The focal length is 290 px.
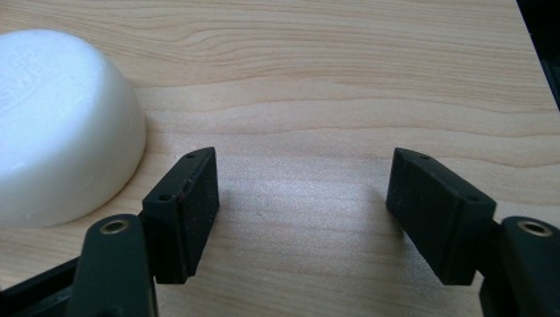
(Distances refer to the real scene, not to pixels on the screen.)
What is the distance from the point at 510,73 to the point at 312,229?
0.126 metres

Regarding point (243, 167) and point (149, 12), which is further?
point (149, 12)

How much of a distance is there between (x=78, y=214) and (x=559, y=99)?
0.206m

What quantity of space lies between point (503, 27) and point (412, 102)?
0.266 ft

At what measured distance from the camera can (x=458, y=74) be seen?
138 mm

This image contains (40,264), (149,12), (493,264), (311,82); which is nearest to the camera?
(493,264)

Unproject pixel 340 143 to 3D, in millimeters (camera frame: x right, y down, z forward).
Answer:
(25, -7, 119)

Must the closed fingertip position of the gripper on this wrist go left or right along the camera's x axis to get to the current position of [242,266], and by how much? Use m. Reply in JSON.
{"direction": "left", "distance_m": 0.021}

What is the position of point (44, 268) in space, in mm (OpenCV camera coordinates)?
(-78, 36, 95)

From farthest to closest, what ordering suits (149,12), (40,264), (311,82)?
(149,12) > (311,82) > (40,264)

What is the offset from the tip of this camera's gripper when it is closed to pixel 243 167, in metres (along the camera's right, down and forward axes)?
(-0.023, -0.005, 0.001)

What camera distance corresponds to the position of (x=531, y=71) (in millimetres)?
138

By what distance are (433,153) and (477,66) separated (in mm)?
61

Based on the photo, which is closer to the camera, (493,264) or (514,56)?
(493,264)

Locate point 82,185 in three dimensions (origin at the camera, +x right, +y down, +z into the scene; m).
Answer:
(-0.061, 0.008, 0.088)

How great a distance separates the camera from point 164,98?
0.130 m

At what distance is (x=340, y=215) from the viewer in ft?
0.341

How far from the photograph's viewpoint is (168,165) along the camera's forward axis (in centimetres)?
11.3

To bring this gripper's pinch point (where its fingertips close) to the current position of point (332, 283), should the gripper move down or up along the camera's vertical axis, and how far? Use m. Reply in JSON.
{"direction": "down", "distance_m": 0.032}

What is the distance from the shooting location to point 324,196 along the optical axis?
4.23 inches

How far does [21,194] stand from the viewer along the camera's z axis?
78 millimetres

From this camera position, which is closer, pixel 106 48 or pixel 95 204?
pixel 95 204

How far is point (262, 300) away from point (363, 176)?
58mm

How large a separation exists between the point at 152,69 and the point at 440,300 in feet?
0.498

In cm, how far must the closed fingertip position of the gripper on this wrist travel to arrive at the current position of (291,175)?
0.5

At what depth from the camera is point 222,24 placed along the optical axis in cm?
15.5

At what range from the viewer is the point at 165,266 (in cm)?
6.8
